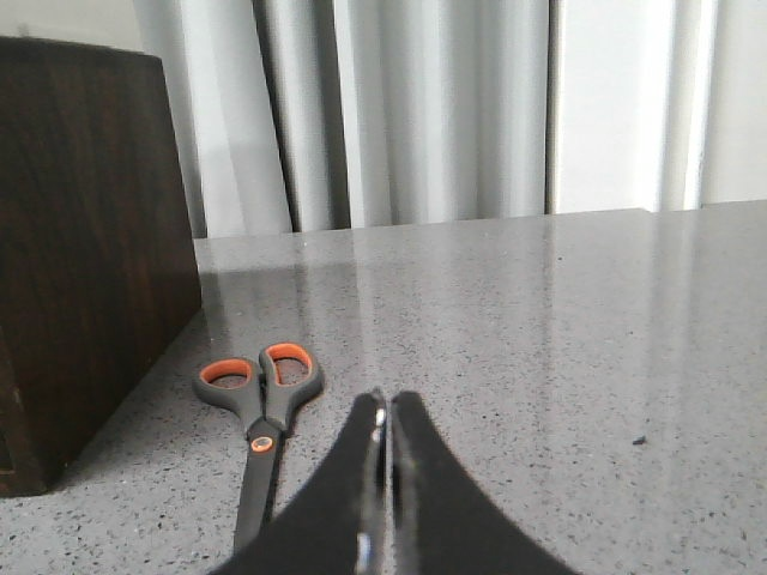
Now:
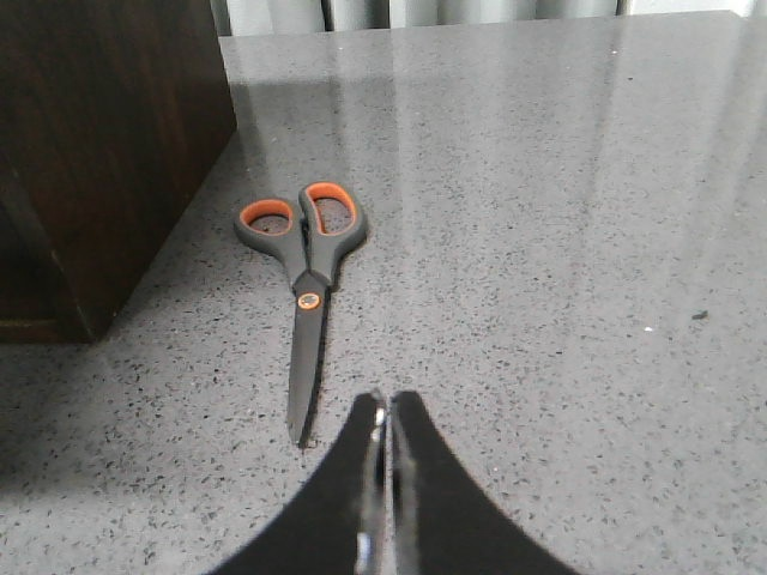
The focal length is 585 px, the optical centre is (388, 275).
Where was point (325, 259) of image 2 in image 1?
[280, 406]
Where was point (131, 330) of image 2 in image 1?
[77, 483]
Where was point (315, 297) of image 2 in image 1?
[268, 440]
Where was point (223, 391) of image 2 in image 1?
[167, 535]
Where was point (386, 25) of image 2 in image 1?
[347, 227]
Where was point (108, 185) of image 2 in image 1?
[75, 338]
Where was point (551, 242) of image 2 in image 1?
[498, 386]
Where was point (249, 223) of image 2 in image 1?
[209, 381]
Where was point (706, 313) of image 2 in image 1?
[645, 439]
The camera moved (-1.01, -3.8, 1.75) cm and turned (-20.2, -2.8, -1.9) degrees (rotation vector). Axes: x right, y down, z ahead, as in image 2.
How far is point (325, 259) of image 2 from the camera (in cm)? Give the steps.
Match in image 1: (280, 406)
Lens distortion: small
With the camera's turn undone = (280, 406) rotated by (20.2, 2.8, 1.9) degrees = (310, 194)
Shift in y = 194 - 259 = -65 px
Pixels from centre = 194 - 275 = -81 px
Depth = (focal length · move down - pixels from centre · move ahead) / shift = (585 · (-3.8) - (-81) · 1.75) / (-65) = (-2223 - (-141.75)) / (-65) = -2081.25 / (-65) = 32.0 cm
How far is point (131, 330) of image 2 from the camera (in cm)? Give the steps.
Match in image 1: (77, 483)
Lens distortion: small
With the camera's turn undone = (77, 483) rotated by (20.2, 2.8, 1.9) degrees = (126, 257)
Shift in y = 257 - 330 = -73 px
Pixels from centre = 257 - 275 = -18 px
Depth = (focal length · move down - pixels from centre · move ahead) / shift = (585 · (-3.8) - (-18) · 1.75) / (-73) = (-2223 - (-31.5)) / (-73) = -2191.5 / (-73) = 30.0 cm
